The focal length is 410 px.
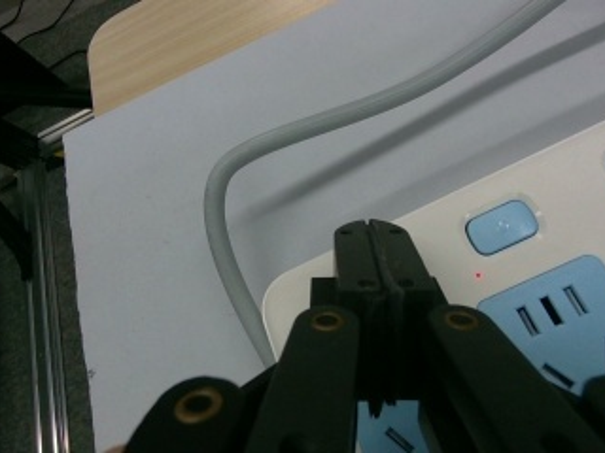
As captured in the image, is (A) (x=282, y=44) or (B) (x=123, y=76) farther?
(B) (x=123, y=76)

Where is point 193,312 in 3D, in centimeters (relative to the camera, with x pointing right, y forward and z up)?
(-4.3, 16.5, -3.4)

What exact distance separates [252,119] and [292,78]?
0.026 m

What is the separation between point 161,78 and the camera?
241 millimetres

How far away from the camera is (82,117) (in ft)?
3.883

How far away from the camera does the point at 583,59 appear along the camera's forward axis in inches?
5.66

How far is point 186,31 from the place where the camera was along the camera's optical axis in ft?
0.811

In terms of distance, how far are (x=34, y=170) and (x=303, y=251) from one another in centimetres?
127.5

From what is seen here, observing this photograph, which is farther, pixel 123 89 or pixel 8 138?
pixel 8 138

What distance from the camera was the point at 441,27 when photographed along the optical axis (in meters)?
0.167

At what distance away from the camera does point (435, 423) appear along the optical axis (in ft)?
0.225

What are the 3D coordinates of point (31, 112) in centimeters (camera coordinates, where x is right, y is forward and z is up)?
(-80.2, 126.9, 34.0)

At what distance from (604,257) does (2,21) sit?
6.399 feet

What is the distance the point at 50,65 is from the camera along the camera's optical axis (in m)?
1.353

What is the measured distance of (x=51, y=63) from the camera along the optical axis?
135.3 centimetres

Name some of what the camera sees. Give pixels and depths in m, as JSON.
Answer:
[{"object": "power strip", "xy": [539, 291], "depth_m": 0.101}]

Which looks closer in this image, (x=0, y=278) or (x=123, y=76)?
(x=123, y=76)

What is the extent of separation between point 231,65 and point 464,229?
14.0cm
